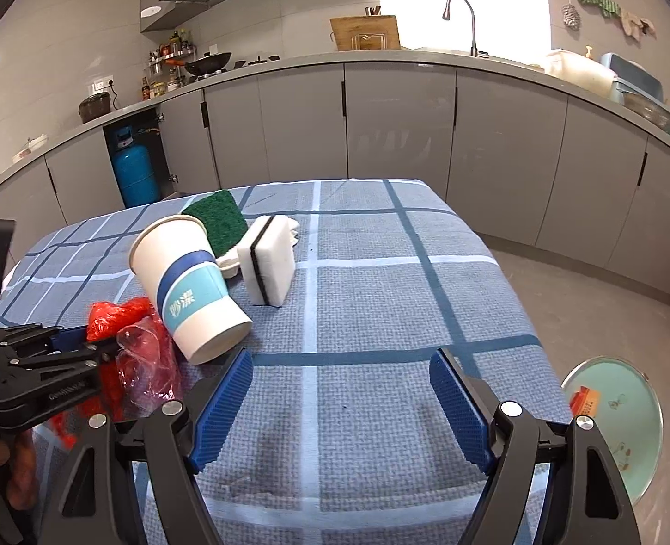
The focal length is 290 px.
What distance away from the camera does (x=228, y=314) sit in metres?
0.159

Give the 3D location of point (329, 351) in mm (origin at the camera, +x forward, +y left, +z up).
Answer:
(189, 4, -54)

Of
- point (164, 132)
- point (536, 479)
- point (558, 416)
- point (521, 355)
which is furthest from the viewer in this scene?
point (164, 132)

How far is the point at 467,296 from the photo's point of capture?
0.717ft

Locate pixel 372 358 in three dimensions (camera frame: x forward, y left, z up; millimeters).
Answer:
(182, -25, -57)

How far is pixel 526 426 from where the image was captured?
5.8cm

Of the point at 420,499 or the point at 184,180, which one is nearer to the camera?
the point at 420,499

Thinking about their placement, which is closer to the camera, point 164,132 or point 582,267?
point 582,267

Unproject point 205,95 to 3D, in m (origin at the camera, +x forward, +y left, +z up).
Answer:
(1.195, 0.692, 0.949)

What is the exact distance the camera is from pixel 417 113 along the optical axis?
90.6 centimetres

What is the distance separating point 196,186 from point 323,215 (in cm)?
163.3

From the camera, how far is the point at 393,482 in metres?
0.115

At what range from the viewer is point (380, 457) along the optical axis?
0.418ft

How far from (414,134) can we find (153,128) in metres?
1.679

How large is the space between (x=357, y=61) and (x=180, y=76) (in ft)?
5.896

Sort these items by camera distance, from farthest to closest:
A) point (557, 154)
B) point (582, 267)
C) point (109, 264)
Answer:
1. point (582, 267)
2. point (557, 154)
3. point (109, 264)

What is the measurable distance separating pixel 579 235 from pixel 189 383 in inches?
52.01

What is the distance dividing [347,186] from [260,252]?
253 mm

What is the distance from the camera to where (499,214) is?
3.266 feet

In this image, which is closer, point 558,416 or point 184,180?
point 558,416

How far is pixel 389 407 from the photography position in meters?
0.153

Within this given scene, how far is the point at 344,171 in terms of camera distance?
118.8cm

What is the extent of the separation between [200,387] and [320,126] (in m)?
1.207
